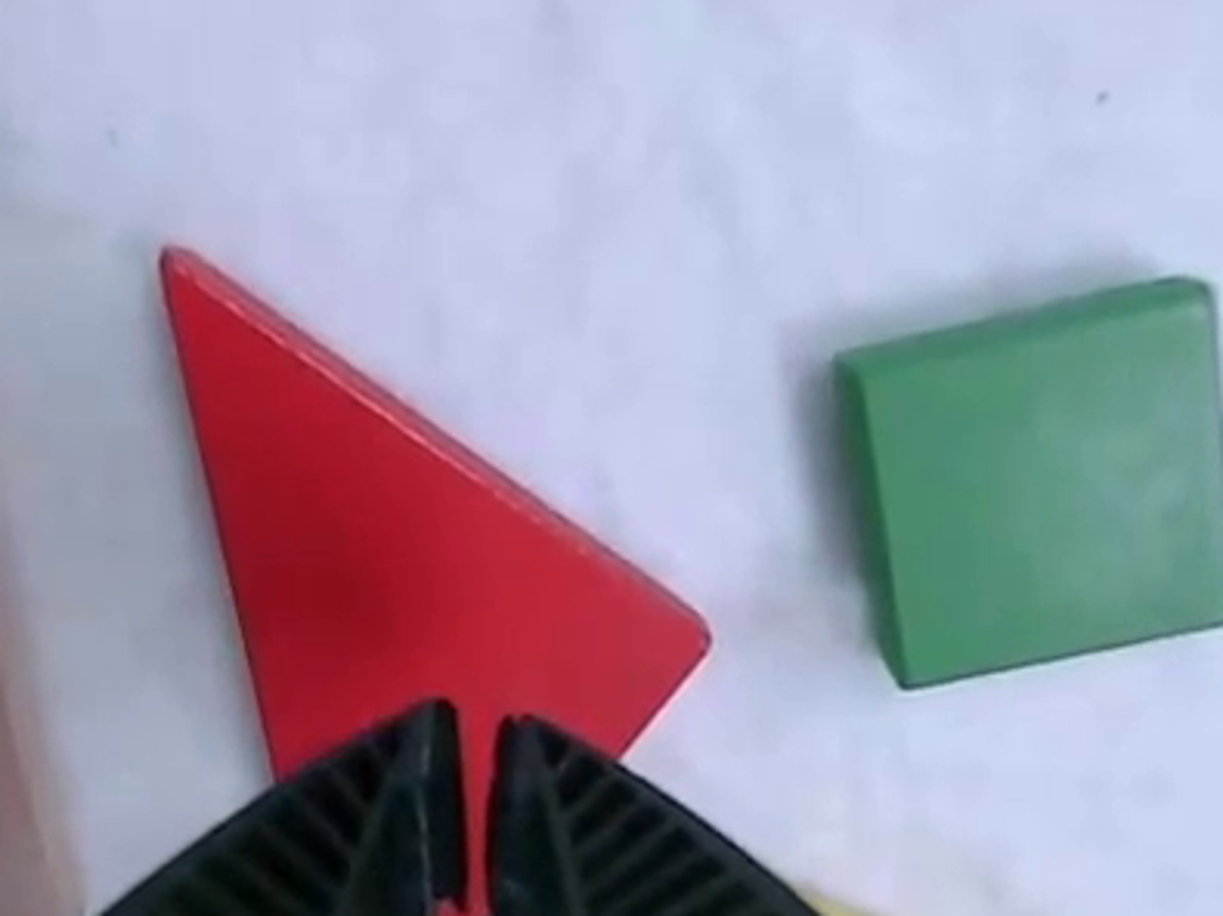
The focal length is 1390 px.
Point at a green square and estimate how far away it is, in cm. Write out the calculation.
Pixel: (1041, 475)
Endpoints: (1013, 310), (1084, 655)
Span in the image = √((1084 − 1013)² + (655 − 310)²) = 352 px
True span ≈ 3.6 cm
Distance from the camera = focal length × true span ÷ span in the image = 1390 × 3.6 ÷ 352 = 14.2 cm
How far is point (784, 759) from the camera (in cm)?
15.9
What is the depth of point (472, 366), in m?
0.15
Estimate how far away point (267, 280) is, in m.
0.15
